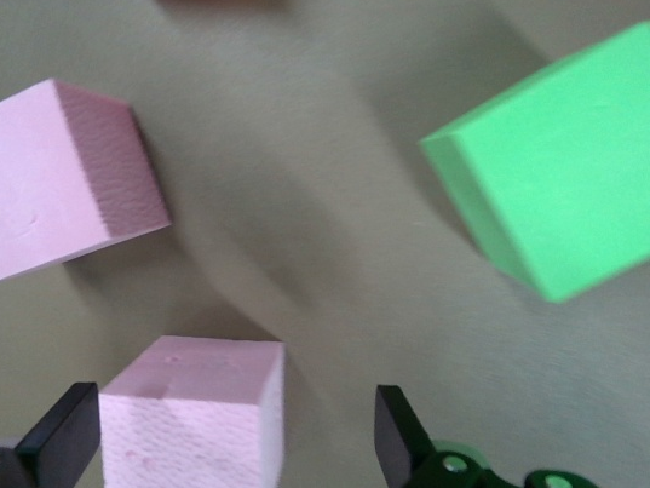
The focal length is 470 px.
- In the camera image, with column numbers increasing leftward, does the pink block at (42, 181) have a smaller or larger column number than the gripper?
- Larger.
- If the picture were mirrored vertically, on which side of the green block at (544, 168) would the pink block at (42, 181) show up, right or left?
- Left.
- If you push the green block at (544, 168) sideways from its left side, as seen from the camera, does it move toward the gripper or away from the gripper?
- Away from the gripper.
